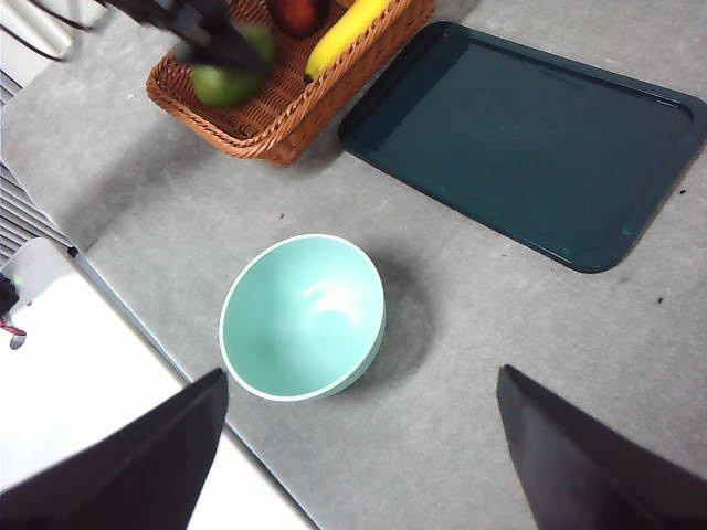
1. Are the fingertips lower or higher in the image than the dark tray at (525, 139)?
lower
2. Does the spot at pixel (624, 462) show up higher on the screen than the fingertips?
no
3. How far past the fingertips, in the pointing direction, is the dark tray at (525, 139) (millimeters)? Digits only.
308
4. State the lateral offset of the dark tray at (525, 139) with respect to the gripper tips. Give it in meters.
right 0.131
